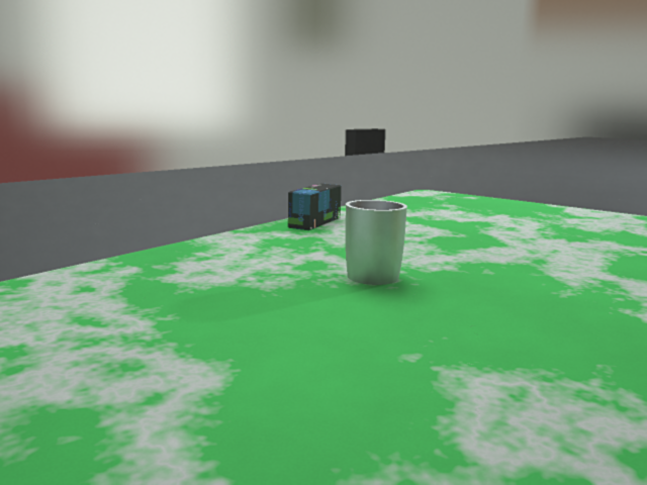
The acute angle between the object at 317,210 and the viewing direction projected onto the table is 25 degrees.
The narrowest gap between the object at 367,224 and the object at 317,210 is 10 cm.
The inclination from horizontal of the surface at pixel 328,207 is 90 degrees.
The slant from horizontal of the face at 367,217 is 90 degrees.
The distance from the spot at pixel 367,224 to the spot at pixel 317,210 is 14 cm.
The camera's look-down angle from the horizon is 14 degrees.
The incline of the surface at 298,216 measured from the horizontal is 90 degrees.
